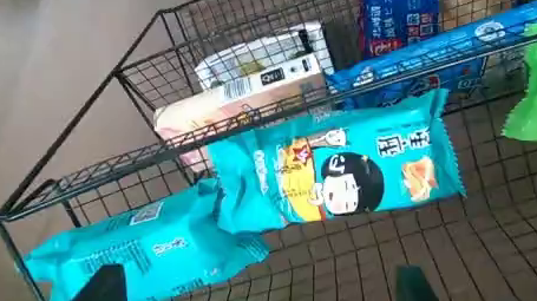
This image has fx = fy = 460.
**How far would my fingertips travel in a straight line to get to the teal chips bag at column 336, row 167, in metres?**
0.073 meters.

